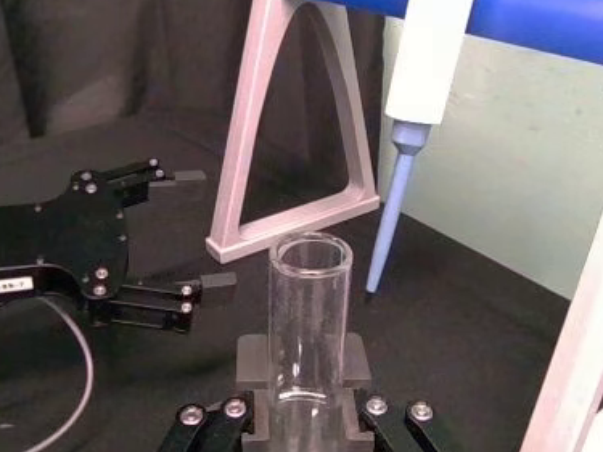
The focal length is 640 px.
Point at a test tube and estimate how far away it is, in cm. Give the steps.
Location: (319, 449)
Endpoints: (269, 357), (341, 357)
Size in pixels = 341 - 269 = 72 px
Physical size ~ 1.6 cm
Distance = focal length * physical size / size in pixels = 640 * 1.6 / 72 = 14.2 cm
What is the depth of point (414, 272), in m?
0.496
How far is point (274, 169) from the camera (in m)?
0.660
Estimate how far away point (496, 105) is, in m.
0.795
